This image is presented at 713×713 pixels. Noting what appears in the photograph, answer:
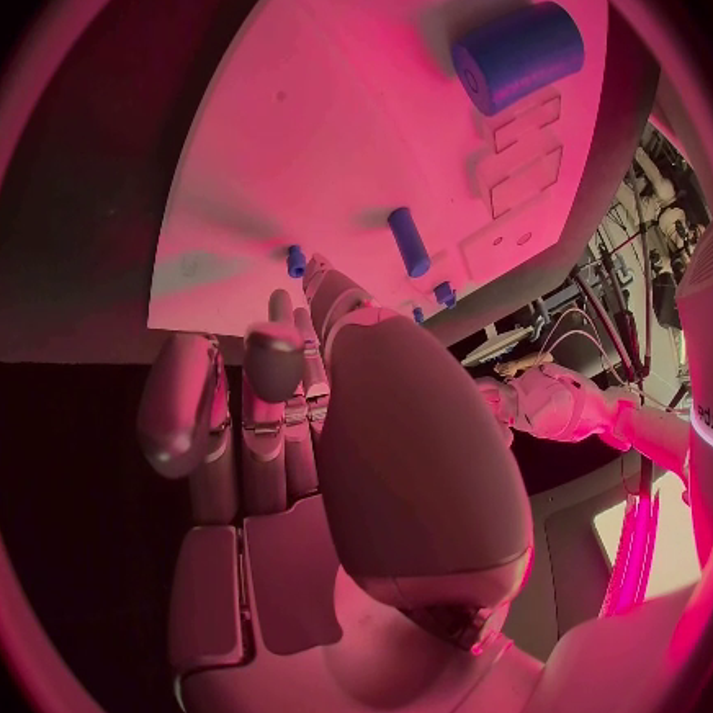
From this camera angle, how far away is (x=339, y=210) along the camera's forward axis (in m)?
0.133

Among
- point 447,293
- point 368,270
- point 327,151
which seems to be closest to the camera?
point 327,151

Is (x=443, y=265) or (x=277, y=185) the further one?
(x=443, y=265)

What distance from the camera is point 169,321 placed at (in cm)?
15.5

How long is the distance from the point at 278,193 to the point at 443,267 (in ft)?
0.639

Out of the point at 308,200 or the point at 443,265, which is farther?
the point at 443,265

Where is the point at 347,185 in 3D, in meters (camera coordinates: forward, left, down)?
(0.118, 0.005, -0.083)

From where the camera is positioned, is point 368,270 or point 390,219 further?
point 368,270

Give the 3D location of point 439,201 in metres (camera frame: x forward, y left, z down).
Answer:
(0.150, -0.065, -0.097)

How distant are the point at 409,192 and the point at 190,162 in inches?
5.22

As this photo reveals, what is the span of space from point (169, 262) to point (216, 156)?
0.239ft

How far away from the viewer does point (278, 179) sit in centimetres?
10.0

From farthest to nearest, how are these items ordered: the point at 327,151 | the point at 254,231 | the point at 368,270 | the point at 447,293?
the point at 447,293 > the point at 368,270 > the point at 254,231 > the point at 327,151

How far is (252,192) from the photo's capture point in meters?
0.100

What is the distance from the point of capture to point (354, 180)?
0.380 ft

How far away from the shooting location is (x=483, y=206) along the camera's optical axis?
0.538ft

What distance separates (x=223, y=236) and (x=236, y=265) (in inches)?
1.08

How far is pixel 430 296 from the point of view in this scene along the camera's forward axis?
0.291m

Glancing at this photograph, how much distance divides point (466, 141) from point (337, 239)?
0.107 meters

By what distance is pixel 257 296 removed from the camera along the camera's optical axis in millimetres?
181

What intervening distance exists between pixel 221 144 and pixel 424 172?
0.120m

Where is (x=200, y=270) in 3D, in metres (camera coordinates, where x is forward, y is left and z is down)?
(0.129, 0.111, -0.049)

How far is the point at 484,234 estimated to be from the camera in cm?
19.4
